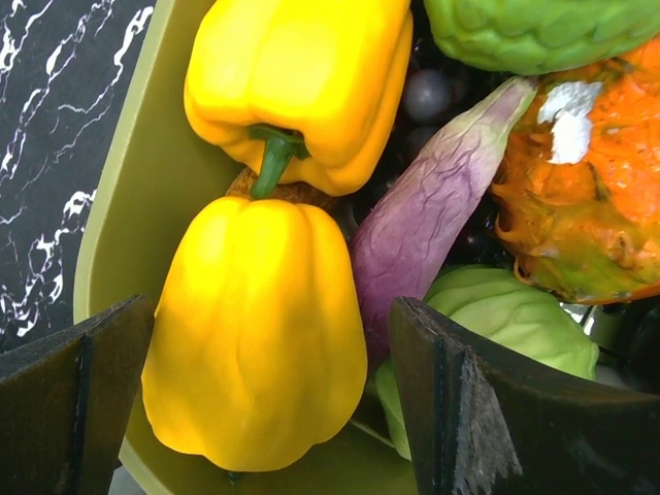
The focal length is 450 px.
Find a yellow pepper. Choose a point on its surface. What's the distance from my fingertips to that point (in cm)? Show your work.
Where the fingertips would meet: at (269, 303), depth ≈ 14.9 cm
Yellow pepper: at (295, 77), depth ≈ 13.1 cm
Forward = object depth - fingertip depth = 13.1 - 14.9 = -1.8 cm
Right of the fingertips ≈ 0.9 cm
Down from the fingertips ≈ -6.8 cm
Straight-line distance = √(forward² + right² + down²) = √((-1.8)² + 0.9² + (-6.8)²) = 7.1 cm
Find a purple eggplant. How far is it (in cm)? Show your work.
Location: (410, 227)
Edge pixels: (390, 188), (461, 229)
Size in the image = √((461 - 390)² + (229 - 188)²) = 82 px
True size ≈ 3.0 cm
Distance = focal length · true size / size in the image = 450 · 3.0 / 82 = 16.5 cm
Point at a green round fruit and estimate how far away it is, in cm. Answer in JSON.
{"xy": [523, 36], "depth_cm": 12.2}
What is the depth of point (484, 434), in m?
0.08
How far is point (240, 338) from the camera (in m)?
0.13
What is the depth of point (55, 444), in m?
0.09
